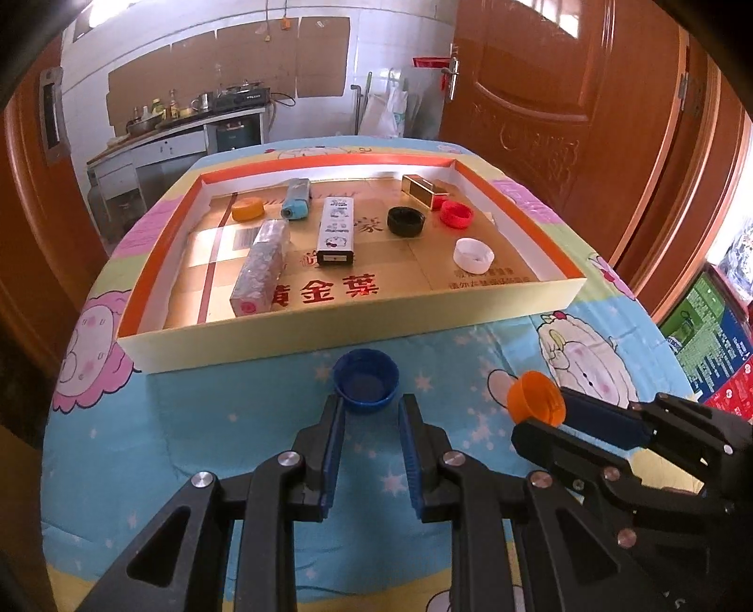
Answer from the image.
1. If the camera's near clipping plane were pushed steadily outward, which of the white cap at 471,255 or the round blue plastic cap at 367,377 would get clipped first?
The round blue plastic cap
2. With y measured upward from the image's bottom edge, is the y of the white cap at 471,255 greater than the y of the round blue plastic cap at 367,377?
Yes
3. If an editor dragged the two together until they overlapped, respecting occlusion by depth, which of the white cap at 471,255 or the round blue plastic cap at 367,377 would stay fully visible?
The round blue plastic cap
4. If you rotated this photo by 180 degrees, would the white cap at 471,255 be the lower of the two, compared with the round blue plastic cap at 367,377?
Yes
